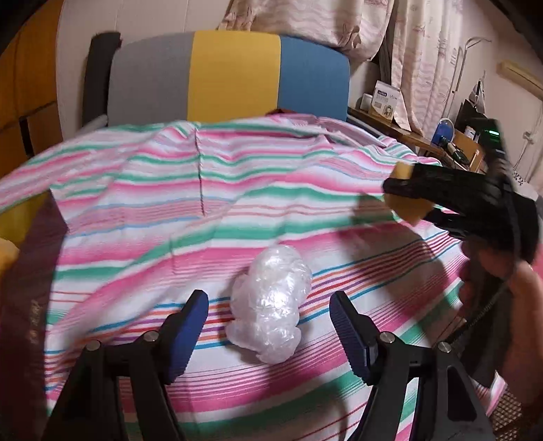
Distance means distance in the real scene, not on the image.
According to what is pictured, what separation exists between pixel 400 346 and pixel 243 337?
0.248 feet

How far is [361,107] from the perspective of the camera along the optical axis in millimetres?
1213

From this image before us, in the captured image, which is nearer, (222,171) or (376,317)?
(376,317)

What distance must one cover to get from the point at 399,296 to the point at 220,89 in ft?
2.962

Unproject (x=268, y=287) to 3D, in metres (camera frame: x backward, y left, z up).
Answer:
(-0.107, 0.001, -0.035)

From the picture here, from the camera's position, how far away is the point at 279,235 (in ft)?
0.615

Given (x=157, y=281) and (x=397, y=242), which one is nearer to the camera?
(x=157, y=281)

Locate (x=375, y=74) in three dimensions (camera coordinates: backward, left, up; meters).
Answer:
(-1.092, -0.716, 1.021)

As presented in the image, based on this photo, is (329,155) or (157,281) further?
(329,155)

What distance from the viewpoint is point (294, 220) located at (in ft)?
0.676

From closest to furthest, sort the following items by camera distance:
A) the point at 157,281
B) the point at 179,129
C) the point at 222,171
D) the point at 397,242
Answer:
the point at 157,281 → the point at 397,242 → the point at 222,171 → the point at 179,129

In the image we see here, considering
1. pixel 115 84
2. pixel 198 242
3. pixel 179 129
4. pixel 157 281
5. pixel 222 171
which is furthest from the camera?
pixel 115 84

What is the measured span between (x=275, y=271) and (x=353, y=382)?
0.088 m

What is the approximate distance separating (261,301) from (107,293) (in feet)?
0.357

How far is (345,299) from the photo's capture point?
100 millimetres

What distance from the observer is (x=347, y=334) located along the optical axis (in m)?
0.084

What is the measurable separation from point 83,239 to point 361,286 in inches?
10.29

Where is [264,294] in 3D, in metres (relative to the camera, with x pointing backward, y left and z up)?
(-0.105, 0.003, -0.038)

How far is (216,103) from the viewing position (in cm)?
76.8

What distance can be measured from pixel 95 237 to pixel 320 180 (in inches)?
10.65

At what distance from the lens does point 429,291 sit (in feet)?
0.526

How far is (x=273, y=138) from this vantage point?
39.6 cm

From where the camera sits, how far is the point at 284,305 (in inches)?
4.10
